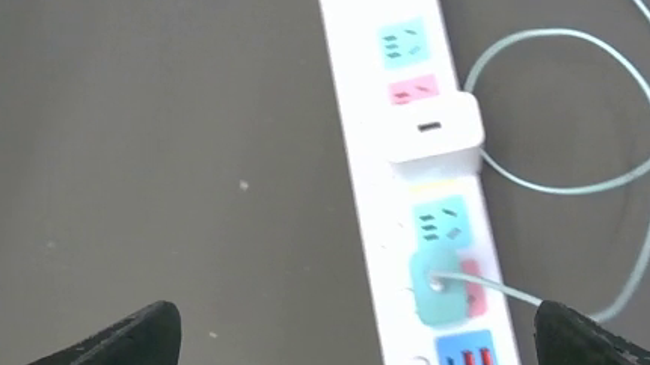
If air were blown at the teal plug from the outside inward toward the photo's middle, which way would the teal plug be pushed, right or left? Left.
Reading the camera's view from left to right, is the gripper reached before the teal plug? Yes.
